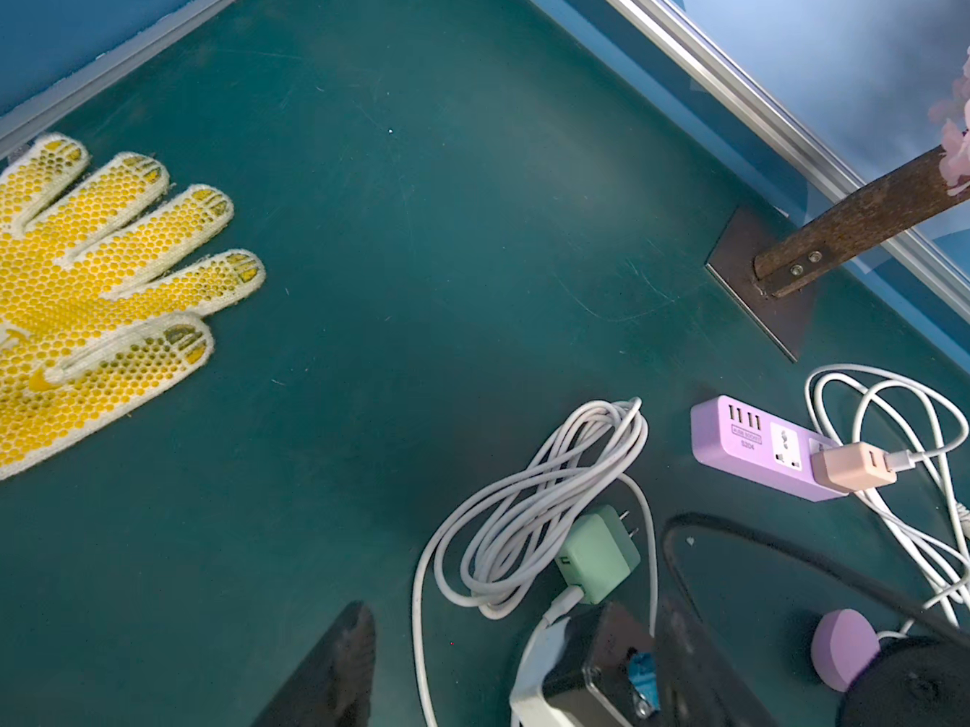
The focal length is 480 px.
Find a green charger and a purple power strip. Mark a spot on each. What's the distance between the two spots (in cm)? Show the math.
Green charger: at (601, 555), depth ≈ 29.4 cm
Purple power strip: at (760, 446), depth ≈ 39.3 cm
Gap across the image ≈ 15.2 cm
Depth gap = 39.3 - 29.4 = 9.9 cm
Straight-line distance = √(gap across the image² + depth gap²) = √(15.2² + 9.9²) = 18.1 cm
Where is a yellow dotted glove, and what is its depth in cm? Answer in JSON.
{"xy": [1, 324], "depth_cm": 22.9}
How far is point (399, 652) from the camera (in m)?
0.256
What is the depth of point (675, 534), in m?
0.362
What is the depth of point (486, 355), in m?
0.345
